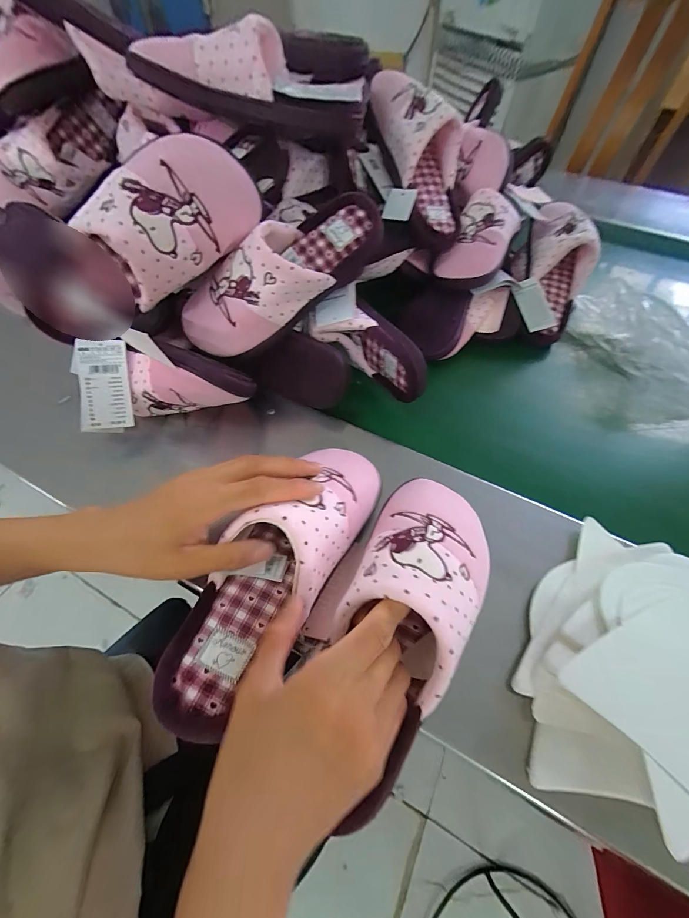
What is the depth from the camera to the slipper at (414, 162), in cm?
47.8
